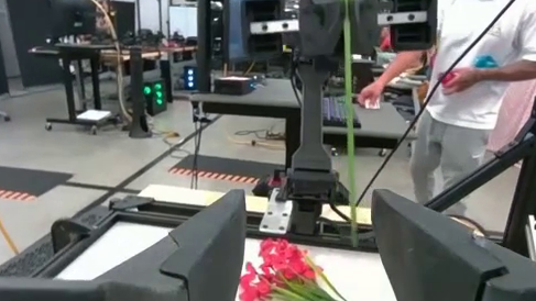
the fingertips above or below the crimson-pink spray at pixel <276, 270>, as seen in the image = above
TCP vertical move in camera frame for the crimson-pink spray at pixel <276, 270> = down
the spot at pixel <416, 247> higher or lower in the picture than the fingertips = lower
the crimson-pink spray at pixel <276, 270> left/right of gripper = left
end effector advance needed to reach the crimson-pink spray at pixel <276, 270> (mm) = 336
